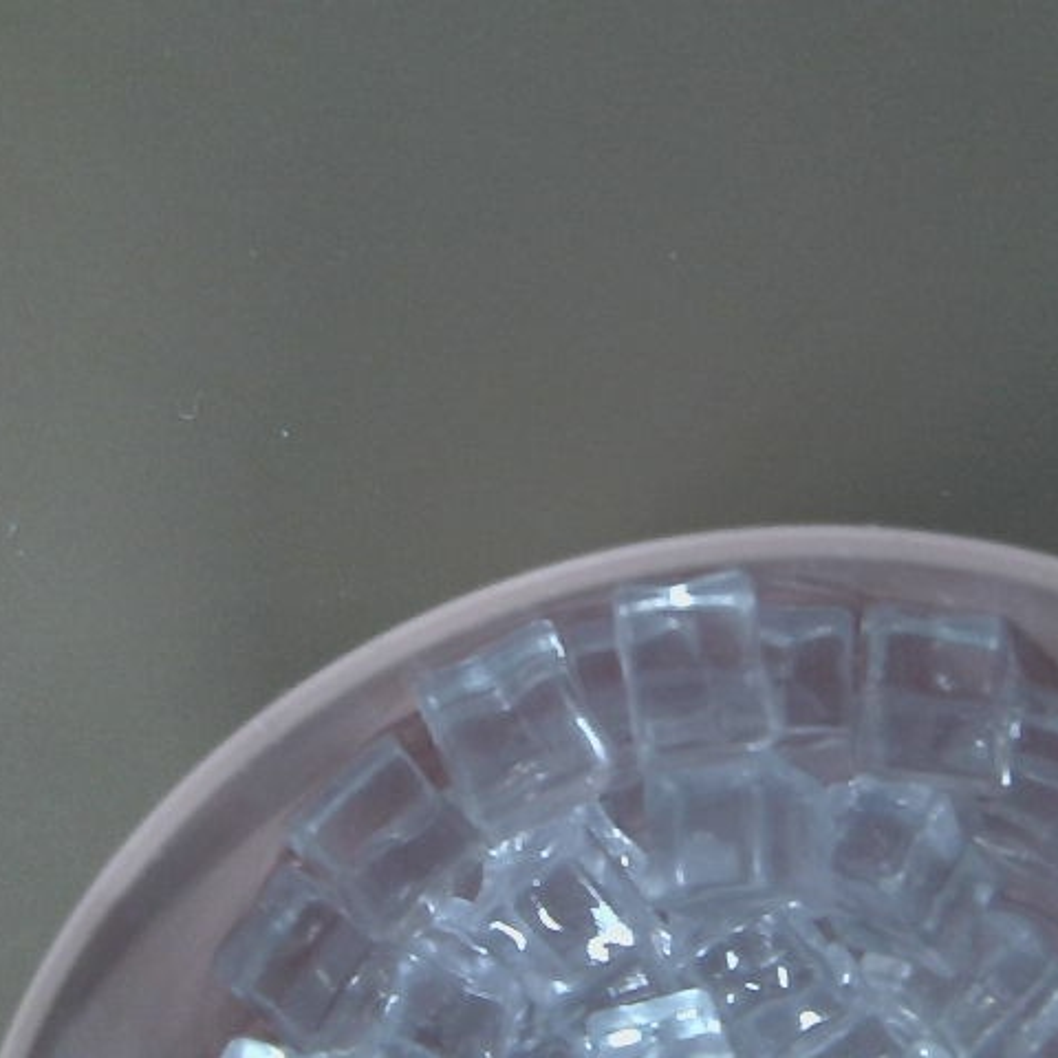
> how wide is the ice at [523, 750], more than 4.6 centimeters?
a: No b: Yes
a
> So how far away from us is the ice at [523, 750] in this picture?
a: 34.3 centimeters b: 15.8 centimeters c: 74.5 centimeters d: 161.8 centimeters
b
